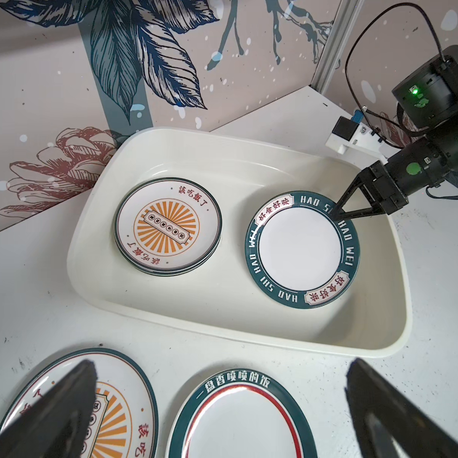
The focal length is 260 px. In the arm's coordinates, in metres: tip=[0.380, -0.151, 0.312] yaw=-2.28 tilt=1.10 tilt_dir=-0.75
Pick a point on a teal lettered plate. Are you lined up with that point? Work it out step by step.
Teal lettered plate: at (302, 250)
Where the gripper would land if it went straight down: (200, 410)
Error right in the image ≈ 0.170 m
Error up in the image ≈ 0.215 m
Image right, in the arm's axes = (cos(yaw), sin(yaw)) = (cos(-2.28), sin(-2.28)) = (-0.651, -0.759)
Image up, in the arm's axes = (-sin(yaw), cos(yaw)) = (0.759, -0.651)
Move = error right · image right + error up · image up = 0.170 · (-0.651, -0.759) + 0.215 · (0.759, -0.651) = (0.053, -0.269) m
Target = tip + move = (0.380, -0.151) + (0.053, -0.269) = (0.433, -0.420) m
Length of the move = √(0.053² + (-0.269)²) = 0.274 m
Lined up (within 0.02 m)? 0.274 ≥ 0.02, so no
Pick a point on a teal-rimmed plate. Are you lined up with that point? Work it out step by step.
Teal-rimmed plate: at (241, 417)
Where the gripper would land if it went straight down: (200, 410)
Error right in the image ≈ 0.052 m
Error up in the image ≈ -0.007 m
Image right, in the arm's axes = (cos(yaw), sin(yaw)) = (cos(-2.28), sin(-2.28)) = (-0.651, -0.759)
Image up, in the arm's axes = (-sin(yaw), cos(yaw)) = (0.759, -0.651)
Move = error right · image right + error up · image up = 0.052 · (-0.651, -0.759) + (-0.007) · (0.759, -0.651) = (-0.039, -0.035) m
Target = tip + move = (0.380, -0.151) + (-0.039, -0.035) = (0.341, -0.186) m
Length of the move = √((-0.039)² + (-0.035)²) = 0.052 m
Lined up (within 0.02 m)? 0.052 ≥ 0.02, so no
